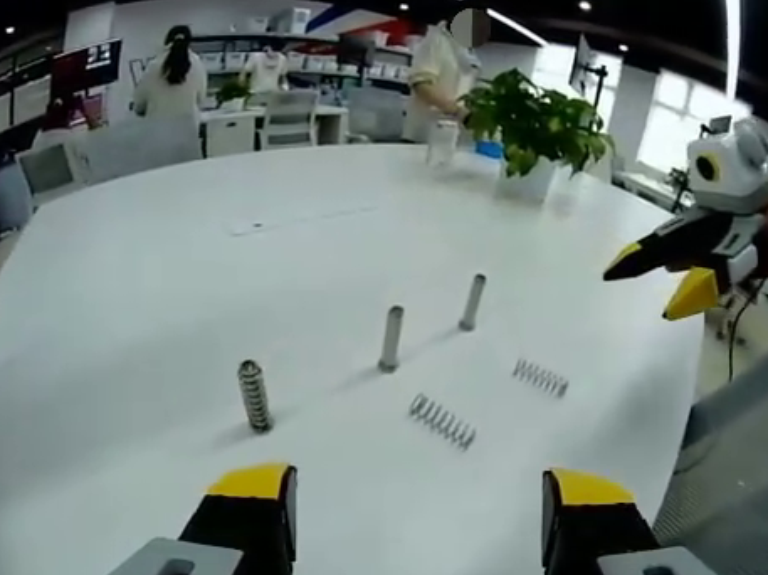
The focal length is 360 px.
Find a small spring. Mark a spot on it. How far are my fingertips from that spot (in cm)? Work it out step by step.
Where the fingertips would meet: at (436, 477), depth: about 11.6 cm
Small spring: at (426, 411), depth: about 26.2 cm
Ahead = object depth - fingertip depth = 26.2 - 11.6 = 14.6 cm
Right of the fingertips: about -0.4 cm
Down from the fingertips: about 1.7 cm
Straight-line distance = sqrt(ahead^2 + right^2 + down^2) = sqrt(14.6^2 + (-0.4)^2 + 1.7^2) = 14.7 cm
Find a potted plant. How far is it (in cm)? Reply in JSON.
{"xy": [548, 130], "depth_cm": 70.8}
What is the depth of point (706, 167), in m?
0.212
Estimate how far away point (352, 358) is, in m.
0.296
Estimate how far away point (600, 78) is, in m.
1.663
